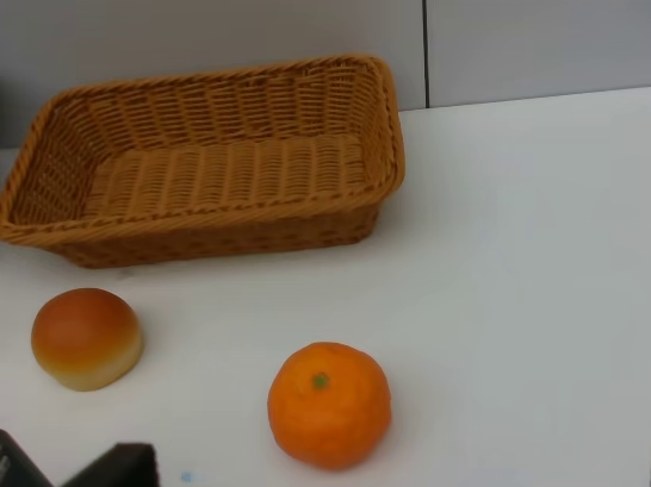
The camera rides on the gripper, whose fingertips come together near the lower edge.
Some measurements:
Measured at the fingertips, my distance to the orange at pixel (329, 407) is two hundred seventy-nine millimetres.
